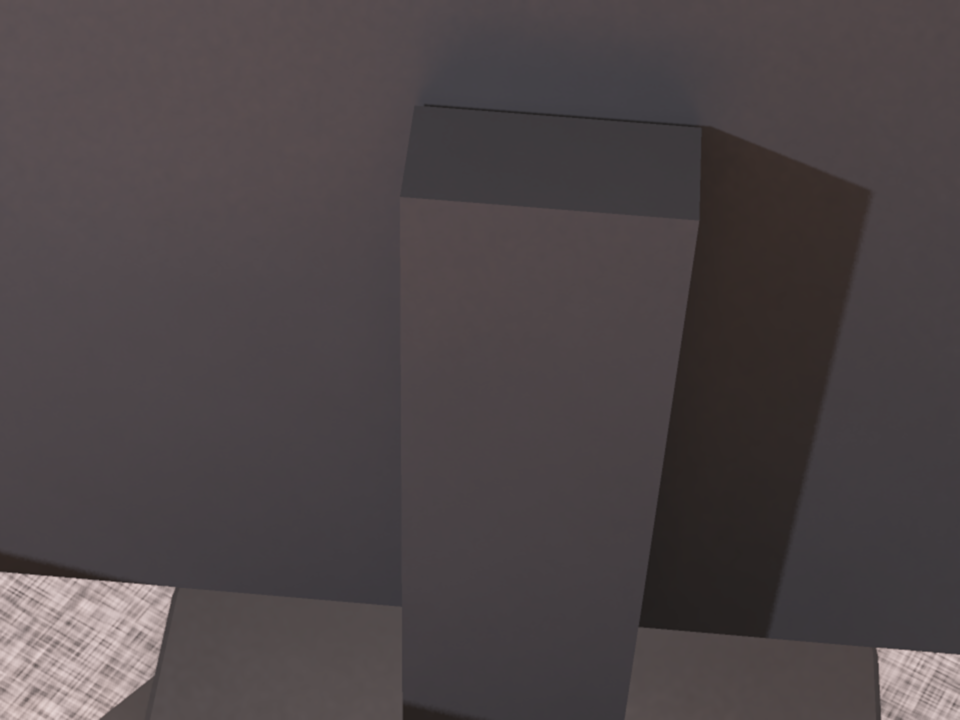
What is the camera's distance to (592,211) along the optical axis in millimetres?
381

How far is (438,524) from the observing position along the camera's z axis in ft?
1.500

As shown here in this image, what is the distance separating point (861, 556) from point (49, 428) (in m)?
0.195

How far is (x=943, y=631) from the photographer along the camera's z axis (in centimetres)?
51.8

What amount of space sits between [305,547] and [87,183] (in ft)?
0.418

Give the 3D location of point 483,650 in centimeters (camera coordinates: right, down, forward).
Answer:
(0.1, 6.9, 49.4)

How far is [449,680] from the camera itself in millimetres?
505

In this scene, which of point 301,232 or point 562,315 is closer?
point 562,315

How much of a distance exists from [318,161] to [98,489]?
0.129 metres

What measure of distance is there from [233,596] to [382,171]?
10.41 inches

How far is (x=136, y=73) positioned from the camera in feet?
1.313

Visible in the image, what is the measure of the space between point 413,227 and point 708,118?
0.199 feet

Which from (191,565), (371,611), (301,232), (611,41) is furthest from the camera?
(371,611)

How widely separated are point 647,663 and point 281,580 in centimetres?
15.4

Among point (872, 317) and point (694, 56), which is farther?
point (872, 317)

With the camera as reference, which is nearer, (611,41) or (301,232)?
(611,41)

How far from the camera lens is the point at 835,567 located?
501mm

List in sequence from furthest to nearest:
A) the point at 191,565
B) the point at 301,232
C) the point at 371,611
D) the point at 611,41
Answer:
the point at 371,611
the point at 191,565
the point at 301,232
the point at 611,41

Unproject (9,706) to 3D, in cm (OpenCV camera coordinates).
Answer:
(-14.3, 10.5, 63.2)

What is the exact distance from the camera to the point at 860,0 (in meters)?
0.372

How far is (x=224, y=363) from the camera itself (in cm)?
46.3

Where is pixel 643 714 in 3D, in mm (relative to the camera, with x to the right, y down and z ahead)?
(49, 106, 623)

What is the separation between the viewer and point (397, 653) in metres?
0.635
